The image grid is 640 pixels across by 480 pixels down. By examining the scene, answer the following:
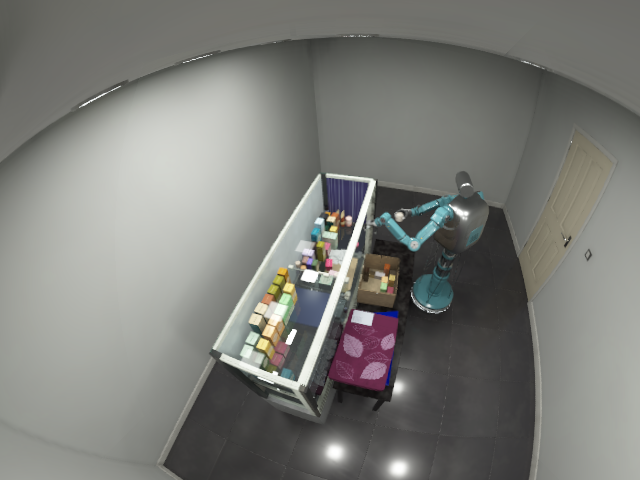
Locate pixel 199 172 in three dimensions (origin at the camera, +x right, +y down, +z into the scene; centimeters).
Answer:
(-93.4, -52.3, 183.0)

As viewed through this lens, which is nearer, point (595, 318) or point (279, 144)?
point (595, 318)

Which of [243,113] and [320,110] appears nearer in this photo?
[243,113]

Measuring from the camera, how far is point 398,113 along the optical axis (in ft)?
11.350

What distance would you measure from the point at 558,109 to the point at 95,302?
4687mm

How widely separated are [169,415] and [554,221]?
445.3cm

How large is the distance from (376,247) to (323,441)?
6.105 feet

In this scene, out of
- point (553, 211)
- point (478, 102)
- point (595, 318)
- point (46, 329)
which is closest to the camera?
point (46, 329)

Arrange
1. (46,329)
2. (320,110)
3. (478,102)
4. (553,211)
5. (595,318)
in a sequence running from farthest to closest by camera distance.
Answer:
(320,110) → (478,102) → (553,211) → (595,318) → (46,329)

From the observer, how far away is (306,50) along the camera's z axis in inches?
119.09

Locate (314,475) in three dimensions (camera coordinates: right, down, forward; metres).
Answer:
(-0.046, 1.963, 1.549)

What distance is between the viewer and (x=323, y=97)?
11.984 ft

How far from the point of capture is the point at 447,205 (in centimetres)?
171.9

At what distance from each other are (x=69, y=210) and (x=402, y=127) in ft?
13.203

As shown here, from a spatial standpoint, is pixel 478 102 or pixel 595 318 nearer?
pixel 595 318

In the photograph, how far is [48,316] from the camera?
0.779 m

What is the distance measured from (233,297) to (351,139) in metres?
3.016

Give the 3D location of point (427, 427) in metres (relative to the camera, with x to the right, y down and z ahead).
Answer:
(0.952, 1.660, 1.755)

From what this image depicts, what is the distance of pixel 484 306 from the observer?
101.04 inches

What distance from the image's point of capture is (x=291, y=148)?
3305mm

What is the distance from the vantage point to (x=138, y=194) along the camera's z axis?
4.360 ft

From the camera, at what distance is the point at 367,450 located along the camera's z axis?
1684mm

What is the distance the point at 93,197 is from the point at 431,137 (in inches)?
160.67
